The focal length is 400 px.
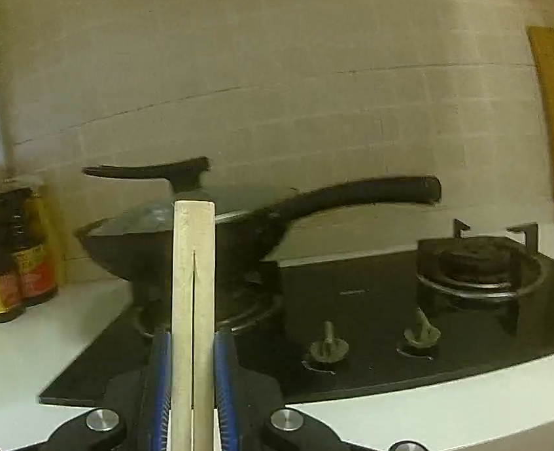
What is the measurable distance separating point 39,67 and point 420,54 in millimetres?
849

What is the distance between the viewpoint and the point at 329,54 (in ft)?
2.51

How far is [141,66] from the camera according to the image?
2.535ft

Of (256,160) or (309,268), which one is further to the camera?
(256,160)

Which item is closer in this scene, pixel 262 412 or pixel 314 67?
pixel 262 412

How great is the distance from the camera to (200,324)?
12.2 cm

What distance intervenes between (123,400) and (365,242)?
30.71 inches

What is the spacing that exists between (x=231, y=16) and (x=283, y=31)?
0.364ft

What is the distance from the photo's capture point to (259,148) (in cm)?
80.2

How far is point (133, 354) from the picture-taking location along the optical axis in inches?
17.92

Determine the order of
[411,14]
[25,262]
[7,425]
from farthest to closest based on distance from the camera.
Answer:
[411,14], [25,262], [7,425]

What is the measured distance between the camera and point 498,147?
78.8cm

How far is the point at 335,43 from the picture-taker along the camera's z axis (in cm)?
76.1

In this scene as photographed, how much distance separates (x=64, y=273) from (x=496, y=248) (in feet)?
2.86

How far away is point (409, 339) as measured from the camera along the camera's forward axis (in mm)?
384

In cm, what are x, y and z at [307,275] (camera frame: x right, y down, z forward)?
(5.2, 8.5, 68.3)

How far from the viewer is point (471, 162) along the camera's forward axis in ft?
2.61

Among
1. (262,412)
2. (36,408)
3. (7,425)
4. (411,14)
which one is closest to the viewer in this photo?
(262,412)

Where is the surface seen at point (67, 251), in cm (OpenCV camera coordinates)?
(-48.2, 5.8, 84.2)

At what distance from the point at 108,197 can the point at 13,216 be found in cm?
21.6

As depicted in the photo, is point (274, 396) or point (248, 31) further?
point (248, 31)

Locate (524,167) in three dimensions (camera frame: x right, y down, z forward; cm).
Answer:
(57.7, -13.7, 79.3)

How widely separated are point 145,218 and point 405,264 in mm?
439
